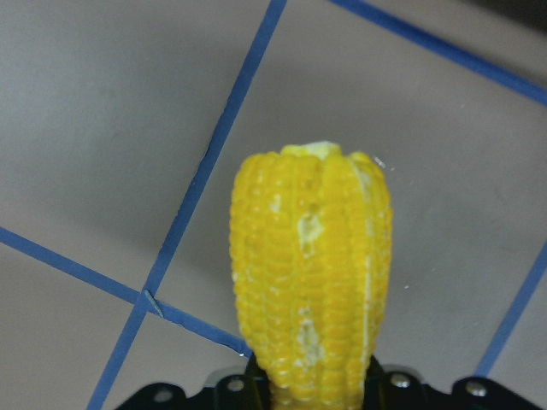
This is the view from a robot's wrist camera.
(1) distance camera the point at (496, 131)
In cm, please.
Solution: 27 cm
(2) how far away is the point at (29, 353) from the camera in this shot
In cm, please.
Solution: 28 cm
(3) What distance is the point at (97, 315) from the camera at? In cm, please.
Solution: 28 cm
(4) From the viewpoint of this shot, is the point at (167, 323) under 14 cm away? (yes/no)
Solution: No
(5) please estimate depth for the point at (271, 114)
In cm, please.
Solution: 27 cm
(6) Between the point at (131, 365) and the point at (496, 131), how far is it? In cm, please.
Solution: 30 cm
